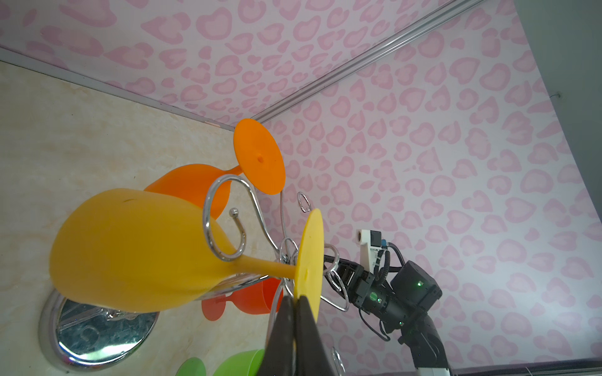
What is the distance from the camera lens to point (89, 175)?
1.176ft

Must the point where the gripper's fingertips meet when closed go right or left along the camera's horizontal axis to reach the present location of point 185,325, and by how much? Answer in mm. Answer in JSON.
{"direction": "left", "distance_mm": 215}

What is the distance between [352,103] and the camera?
29.65 inches

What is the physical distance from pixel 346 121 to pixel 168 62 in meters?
0.558

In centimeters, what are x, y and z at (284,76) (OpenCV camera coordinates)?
(-2.7, -33.3, 67.1)

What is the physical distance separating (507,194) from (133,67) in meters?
1.027

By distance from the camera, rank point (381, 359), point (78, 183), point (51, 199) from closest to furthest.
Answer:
point (51, 199) < point (78, 183) < point (381, 359)

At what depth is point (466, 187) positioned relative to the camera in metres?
0.661

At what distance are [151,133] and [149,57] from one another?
0.150 metres

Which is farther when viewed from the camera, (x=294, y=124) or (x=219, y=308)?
(x=294, y=124)

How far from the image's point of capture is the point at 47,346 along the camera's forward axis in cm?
25.7

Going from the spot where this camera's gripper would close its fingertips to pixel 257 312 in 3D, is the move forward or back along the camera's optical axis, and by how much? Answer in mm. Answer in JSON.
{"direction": "forward", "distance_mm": 330}

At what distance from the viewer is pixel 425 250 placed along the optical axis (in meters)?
0.709

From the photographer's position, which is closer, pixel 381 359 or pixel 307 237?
pixel 307 237

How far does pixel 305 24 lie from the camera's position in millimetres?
507

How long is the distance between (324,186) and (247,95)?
16.02 inches

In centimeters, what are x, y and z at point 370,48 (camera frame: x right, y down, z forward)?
(25.4, -43.0, 69.0)

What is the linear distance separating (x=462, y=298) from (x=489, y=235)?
0.670ft

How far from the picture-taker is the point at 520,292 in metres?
0.626

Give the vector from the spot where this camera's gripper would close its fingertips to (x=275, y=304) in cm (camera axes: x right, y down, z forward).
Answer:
(-2.7, 12.2, 24.0)

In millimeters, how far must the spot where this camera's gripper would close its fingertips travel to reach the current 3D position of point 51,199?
412

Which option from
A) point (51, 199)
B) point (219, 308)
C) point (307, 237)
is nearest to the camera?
point (307, 237)

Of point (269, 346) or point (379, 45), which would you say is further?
point (379, 45)

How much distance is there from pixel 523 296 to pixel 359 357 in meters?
0.551

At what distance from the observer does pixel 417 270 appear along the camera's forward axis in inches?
16.29

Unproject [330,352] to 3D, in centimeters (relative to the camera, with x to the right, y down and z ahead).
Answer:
(15.0, 61.0, 83.4)

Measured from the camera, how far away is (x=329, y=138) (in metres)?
0.791
